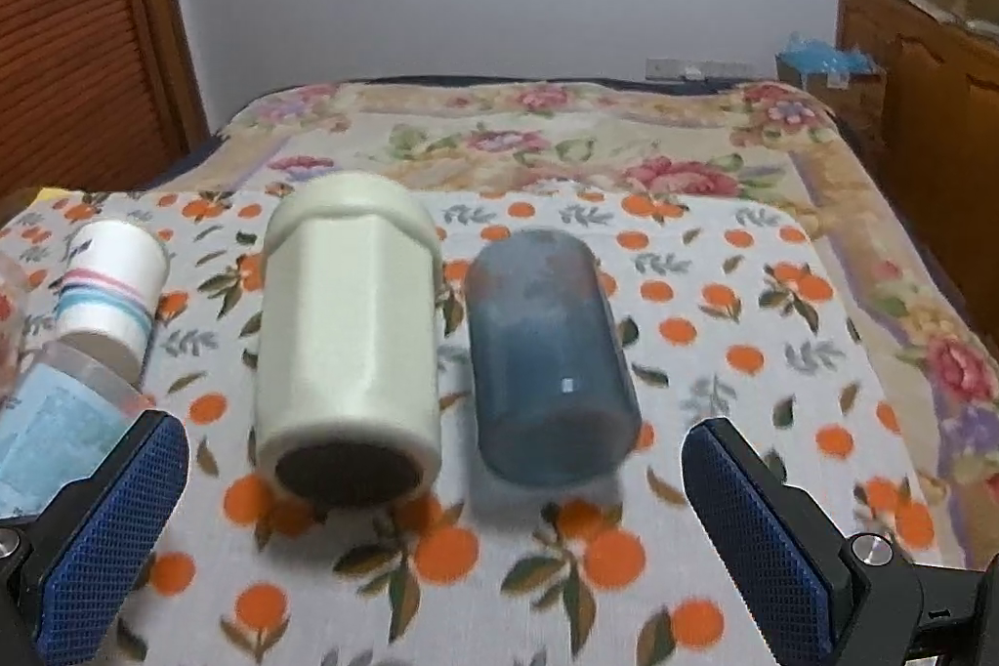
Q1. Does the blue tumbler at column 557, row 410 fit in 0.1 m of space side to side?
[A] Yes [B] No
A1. A

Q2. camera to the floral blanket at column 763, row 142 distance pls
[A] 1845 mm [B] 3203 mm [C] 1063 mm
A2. C

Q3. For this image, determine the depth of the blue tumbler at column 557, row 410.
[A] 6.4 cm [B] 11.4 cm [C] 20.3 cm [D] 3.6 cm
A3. C

